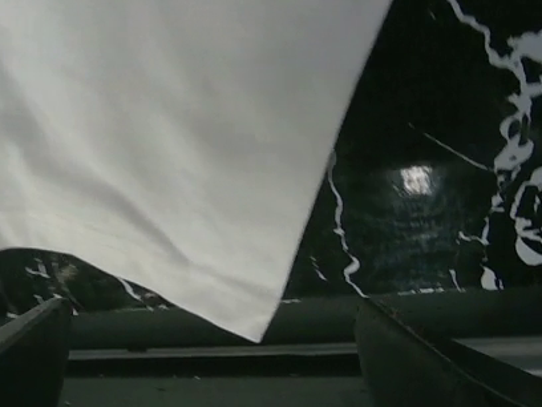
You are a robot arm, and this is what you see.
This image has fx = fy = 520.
**Question:** Distance of the point at (60, 367) from camera < 30 centimetres? Yes or no?
**Answer:** Yes.

**Question:** distance from camera to the point at (381, 225)?
**Answer:** About 19.5 centimetres.

**Question:** Please tell me the depth of the point at (4, 91) as seen from the camera.
**Answer:** About 19.4 centimetres.

**Question:** What's nearer the camera in this picture, the point at (448, 168) or the point at (506, 341)?
**Answer:** The point at (448, 168).

**Question:** distance from camera to the point at (52, 108)?
**Answer:** About 19.4 centimetres.

**Question:** Straight-line distance, the point at (52, 108) to the point at (506, 341)?
**Answer:** About 20.0 centimetres.

**Question:** In this image, is the point at (81, 60) over 44 centimetres away from the camera? Yes or no?
**Answer:** No.

